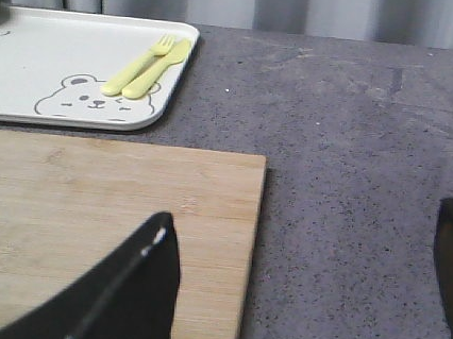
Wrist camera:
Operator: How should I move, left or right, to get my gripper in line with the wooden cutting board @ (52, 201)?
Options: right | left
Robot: left
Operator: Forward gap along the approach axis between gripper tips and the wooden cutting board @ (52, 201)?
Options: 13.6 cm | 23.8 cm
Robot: 23.8 cm
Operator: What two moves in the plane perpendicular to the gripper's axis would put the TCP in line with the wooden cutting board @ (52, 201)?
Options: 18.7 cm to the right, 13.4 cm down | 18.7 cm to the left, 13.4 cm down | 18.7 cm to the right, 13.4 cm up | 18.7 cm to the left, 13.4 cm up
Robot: 18.7 cm to the left, 13.4 cm down
